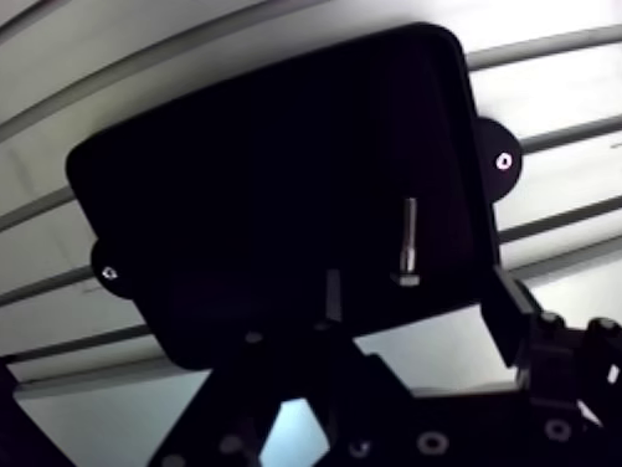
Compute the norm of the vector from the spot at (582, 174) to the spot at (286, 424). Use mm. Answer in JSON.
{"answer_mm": 249}
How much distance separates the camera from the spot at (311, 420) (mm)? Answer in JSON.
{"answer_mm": 311}
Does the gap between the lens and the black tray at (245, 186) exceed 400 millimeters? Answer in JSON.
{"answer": false}
